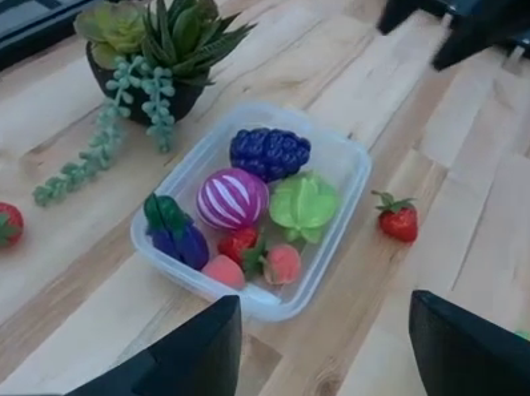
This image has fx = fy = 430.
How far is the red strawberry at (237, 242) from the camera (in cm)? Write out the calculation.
Physical size ≈ 2.5 cm
Edges: (228, 257), (248, 227)
Apparent size = sqrt((248 - 228)^2 + (257 - 227)^2) = 36 px
Depth = focal length * physical size / apparent size = 430 * 2.5 / 36 = 29.9 cm
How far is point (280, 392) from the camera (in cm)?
27.9
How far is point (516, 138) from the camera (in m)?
0.485
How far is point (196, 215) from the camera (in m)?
0.337
